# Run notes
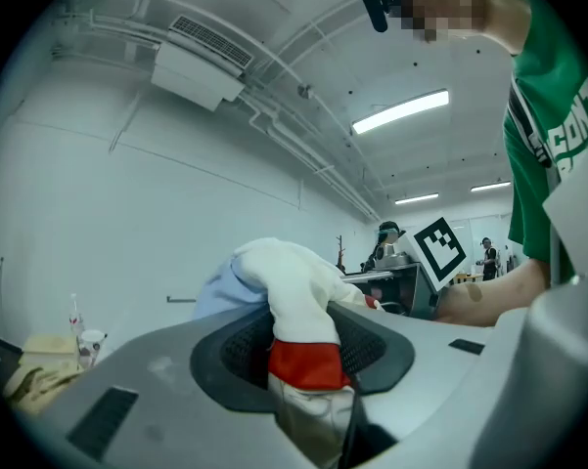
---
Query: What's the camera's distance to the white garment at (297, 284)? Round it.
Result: 0.1 m.
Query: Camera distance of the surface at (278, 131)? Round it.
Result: 1.7 m.
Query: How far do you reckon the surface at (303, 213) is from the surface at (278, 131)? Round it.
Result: 1.4 m.
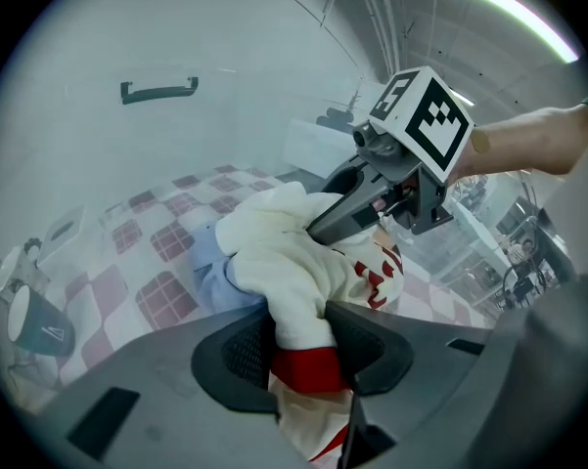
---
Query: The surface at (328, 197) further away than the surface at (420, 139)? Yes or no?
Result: Yes.
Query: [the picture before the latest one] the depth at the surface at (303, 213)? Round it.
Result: 2.6 m.
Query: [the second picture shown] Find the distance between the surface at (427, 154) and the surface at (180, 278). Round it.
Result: 0.3 m.
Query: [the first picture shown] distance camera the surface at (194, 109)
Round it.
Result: 1.3 m.
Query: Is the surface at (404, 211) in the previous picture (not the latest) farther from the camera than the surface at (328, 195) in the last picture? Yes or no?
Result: Yes.
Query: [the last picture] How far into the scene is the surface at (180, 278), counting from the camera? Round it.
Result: 0.2 m.
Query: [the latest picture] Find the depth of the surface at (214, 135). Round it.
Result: 0.4 m.
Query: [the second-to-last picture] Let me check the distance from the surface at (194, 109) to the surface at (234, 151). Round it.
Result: 0.8 m.
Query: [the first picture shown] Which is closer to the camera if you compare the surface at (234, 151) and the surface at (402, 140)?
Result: The surface at (234, 151).
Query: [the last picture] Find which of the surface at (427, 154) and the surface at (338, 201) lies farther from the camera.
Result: The surface at (338, 201).
